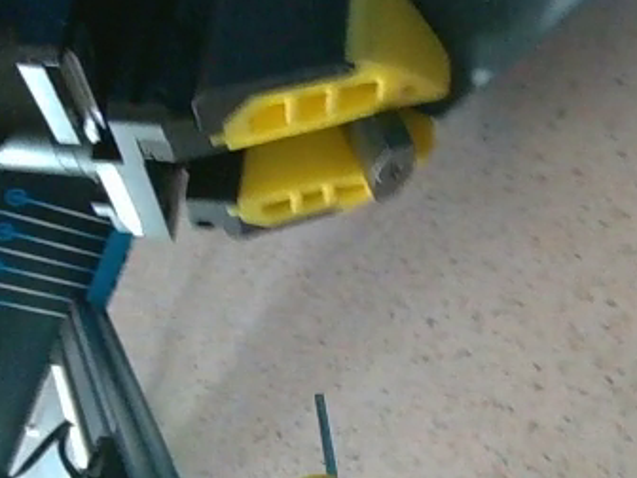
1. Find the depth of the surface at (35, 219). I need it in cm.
73.2 cm.
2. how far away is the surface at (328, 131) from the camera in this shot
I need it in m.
0.220 m.
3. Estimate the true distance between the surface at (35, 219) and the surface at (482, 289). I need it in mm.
548 mm.
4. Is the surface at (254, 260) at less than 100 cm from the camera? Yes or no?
Yes.
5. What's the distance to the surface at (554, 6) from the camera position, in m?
0.179 m.
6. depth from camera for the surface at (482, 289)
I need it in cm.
30.9 cm.
